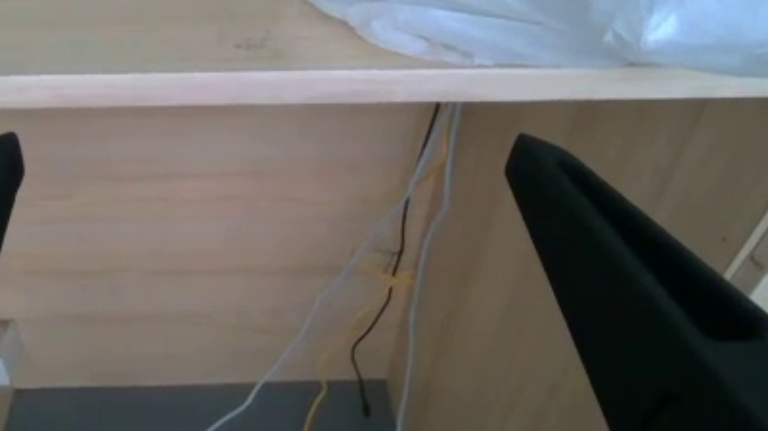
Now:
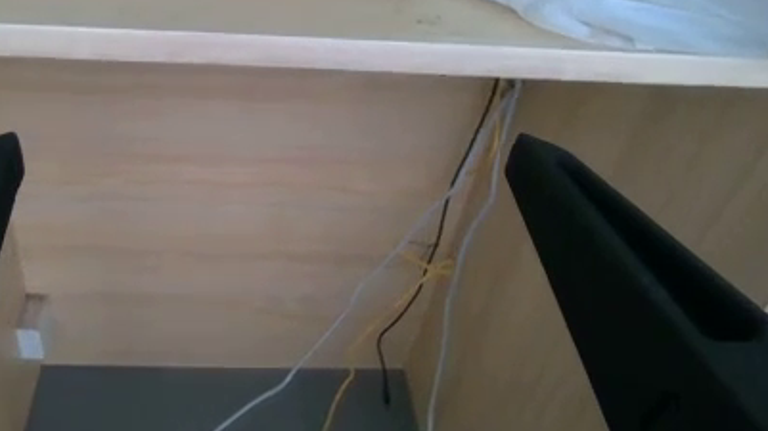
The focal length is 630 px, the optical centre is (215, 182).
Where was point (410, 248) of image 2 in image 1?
[370, 256]
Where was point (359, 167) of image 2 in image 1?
[309, 177]
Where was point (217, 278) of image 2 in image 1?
[179, 295]
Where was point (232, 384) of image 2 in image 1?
[203, 401]
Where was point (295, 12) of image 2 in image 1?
[108, 43]
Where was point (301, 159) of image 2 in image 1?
[248, 172]
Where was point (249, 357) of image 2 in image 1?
[224, 372]
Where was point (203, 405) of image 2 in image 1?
[176, 424]
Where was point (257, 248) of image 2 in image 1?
[216, 263]
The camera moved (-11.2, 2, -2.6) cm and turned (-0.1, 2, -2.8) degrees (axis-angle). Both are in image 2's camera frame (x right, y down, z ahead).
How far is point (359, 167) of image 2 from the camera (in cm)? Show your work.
Same point in image 1: (309, 177)
Lens distortion: small
Corrected for the turn = (309, 177) rotated by (0.1, -2, 2.8) degrees = (287, 180)
Disparity in x = 287 - 359 = -72 px
Pixels from centre = 287 - 215 = 72 px
Depth = (focal length * move right - pixels from centre * move ahead) / disparity = (630 * (-11.2) - 72 * (-2.6)) / (-72) = (-7056 - (-187.2)) / (-72) = -6868.8 / (-72) = 95.4 cm
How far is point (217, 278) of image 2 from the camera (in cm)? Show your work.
Same point in image 1: (179, 295)
Lens distortion: small
Corrected for the turn = (179, 295) rotated by (0.1, -2, 2.8) degrees = (151, 292)
Disparity in x = 151 - 217 = -66 px
Pixels from centre = 151 - 215 = -64 px
Depth = (focal length * move right - pixels from centre * move ahead) / disparity = (630 * (-11.2) - (-64) * (-2.6)) / (-66) = (-7056 - 166.4) / (-66) = -7222.4 / (-66) = 109.4 cm
